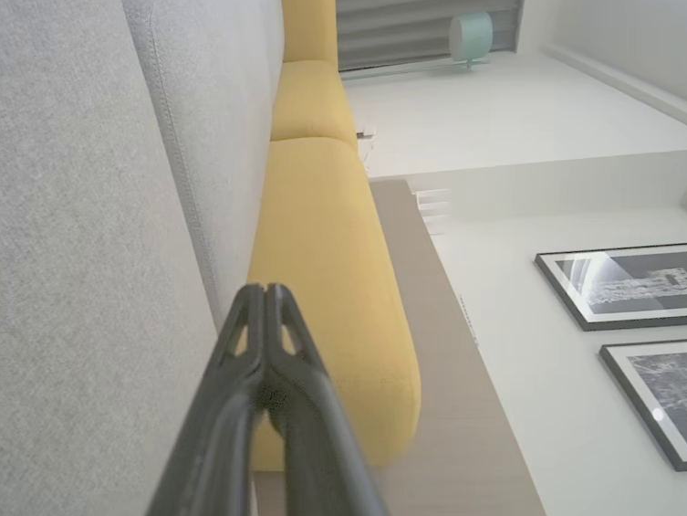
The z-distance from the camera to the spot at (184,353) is 35.5 centimetres.
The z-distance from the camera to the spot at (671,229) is 215.5 centimetres.
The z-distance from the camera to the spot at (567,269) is 189.8 centimetres.
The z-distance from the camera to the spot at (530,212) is 224.7 centimetres.
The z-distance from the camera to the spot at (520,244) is 209.4 centimetres.
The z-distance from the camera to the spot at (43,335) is 17.5 centimetres.
